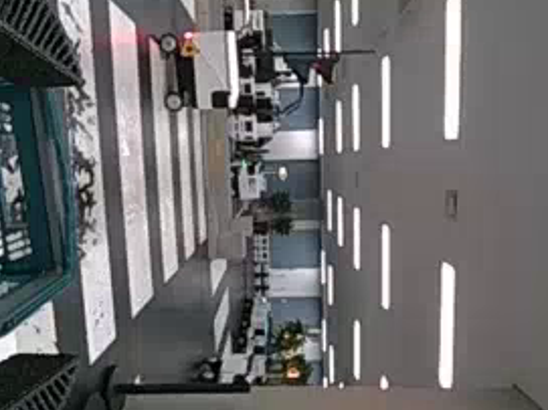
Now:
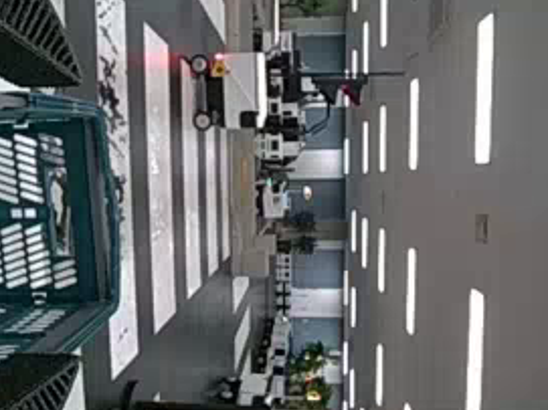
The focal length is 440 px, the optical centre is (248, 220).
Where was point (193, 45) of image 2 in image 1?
[161, 25]
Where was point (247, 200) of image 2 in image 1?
[222, 182]
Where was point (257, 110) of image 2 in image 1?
[229, 90]
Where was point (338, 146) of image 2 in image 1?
[313, 126]
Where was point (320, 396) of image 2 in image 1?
[300, 373]
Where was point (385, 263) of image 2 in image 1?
[360, 241]
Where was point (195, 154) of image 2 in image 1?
[167, 136]
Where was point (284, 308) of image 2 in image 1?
[262, 288]
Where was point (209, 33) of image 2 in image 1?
[178, 13]
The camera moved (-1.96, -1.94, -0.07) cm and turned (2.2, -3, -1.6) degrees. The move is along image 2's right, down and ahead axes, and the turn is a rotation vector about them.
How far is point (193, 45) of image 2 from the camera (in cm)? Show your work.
Same point in image 1: (161, 25)
Lens distortion: small
With the camera's turn undone = (161, 25) rotated by (-2.2, 3, 1.6) degrees = (191, 44)
Shift in x = 191 − 193 = -2 px, too small to triangulate
Depth ≈ 439.5 cm
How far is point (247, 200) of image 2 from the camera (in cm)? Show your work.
Same point in image 1: (222, 182)
Lens distortion: small
With the camera's turn undone = (222, 182) rotated by (-2.2, 3, 1.6) degrees = (246, 199)
Shift in x = 246 − 247 = -1 px, too small to triangulate
Depth ≈ 764.2 cm
